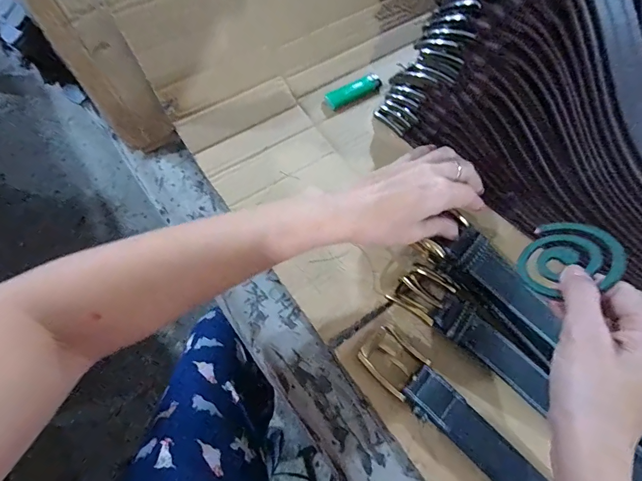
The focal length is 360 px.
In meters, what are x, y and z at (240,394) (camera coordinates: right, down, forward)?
(-0.107, 0.205, 0.483)

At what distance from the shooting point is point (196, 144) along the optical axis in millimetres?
429

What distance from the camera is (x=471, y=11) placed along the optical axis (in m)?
0.325

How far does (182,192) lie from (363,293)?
9.10 inches

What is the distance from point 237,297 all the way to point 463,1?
0.346 metres

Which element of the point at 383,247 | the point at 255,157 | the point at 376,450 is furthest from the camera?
the point at 255,157

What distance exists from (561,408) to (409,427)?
0.419 ft

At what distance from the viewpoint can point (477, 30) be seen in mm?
330

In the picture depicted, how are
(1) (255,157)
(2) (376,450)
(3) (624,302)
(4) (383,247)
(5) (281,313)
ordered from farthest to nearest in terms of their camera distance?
(1) (255,157) > (4) (383,247) > (5) (281,313) > (2) (376,450) > (3) (624,302)

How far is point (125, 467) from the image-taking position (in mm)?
416

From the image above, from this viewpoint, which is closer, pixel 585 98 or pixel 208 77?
pixel 585 98

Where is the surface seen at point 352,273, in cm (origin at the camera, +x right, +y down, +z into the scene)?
(3.2, 3.4, 37.2)

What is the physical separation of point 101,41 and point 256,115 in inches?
6.90

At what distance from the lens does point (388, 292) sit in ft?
1.202

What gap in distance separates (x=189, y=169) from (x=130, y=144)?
0.073 m

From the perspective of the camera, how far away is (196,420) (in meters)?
0.434

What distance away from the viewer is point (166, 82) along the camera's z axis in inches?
15.96

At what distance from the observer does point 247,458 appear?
429 millimetres

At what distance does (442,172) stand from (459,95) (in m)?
0.135

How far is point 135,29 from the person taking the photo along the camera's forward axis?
378 mm

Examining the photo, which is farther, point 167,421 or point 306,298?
point 167,421

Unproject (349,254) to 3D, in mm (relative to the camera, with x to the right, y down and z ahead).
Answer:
(30, 15, 383)

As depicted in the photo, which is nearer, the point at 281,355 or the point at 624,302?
the point at 624,302
